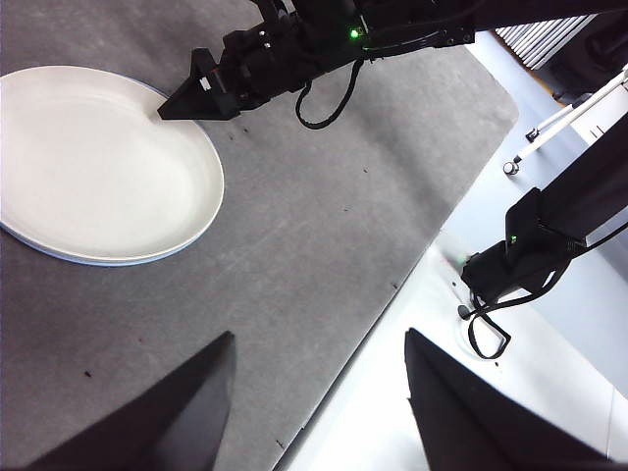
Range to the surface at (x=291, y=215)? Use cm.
Roughly 49.2 centimetres from the viewpoint.

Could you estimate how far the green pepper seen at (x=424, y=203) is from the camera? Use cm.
I can't spot any green pepper.

